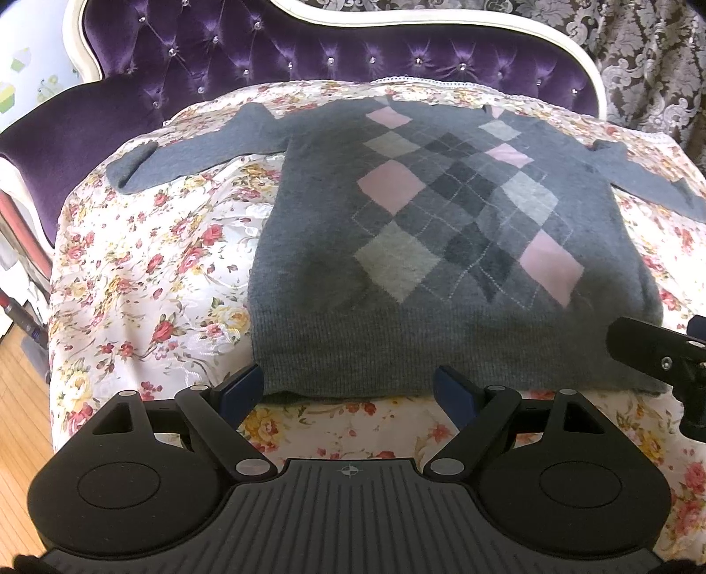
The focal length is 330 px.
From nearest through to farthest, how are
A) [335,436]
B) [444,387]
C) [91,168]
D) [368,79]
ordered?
1. [444,387]
2. [335,436]
3. [91,168]
4. [368,79]

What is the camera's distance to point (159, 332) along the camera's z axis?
20.1 cm

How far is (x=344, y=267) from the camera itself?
213mm

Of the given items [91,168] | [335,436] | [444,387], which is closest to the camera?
[444,387]

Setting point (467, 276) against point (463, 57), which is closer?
point (467, 276)

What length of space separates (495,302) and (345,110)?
37.1 cm

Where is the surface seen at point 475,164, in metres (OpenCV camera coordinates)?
(0.138, -0.142, 0.317)

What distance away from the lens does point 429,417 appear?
0.17m

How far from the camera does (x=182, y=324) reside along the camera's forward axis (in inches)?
8.09

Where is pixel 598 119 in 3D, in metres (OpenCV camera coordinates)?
(0.566, -0.396, 0.499)

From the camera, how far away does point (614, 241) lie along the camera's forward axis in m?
0.23

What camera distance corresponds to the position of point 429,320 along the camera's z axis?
191mm

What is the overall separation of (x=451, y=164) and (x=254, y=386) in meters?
0.30

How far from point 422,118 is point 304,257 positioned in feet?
1.07

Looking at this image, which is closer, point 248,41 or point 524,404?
point 524,404

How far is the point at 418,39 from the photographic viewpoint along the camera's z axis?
0.52 metres

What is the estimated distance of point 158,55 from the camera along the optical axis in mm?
471

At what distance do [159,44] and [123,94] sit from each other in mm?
133

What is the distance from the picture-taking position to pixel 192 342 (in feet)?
0.64

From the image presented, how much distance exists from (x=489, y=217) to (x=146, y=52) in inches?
28.70

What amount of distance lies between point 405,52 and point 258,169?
0.47 meters

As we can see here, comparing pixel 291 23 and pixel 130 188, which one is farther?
pixel 291 23

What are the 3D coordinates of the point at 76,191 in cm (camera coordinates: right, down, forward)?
(-44.6, -17.1, 38.4)
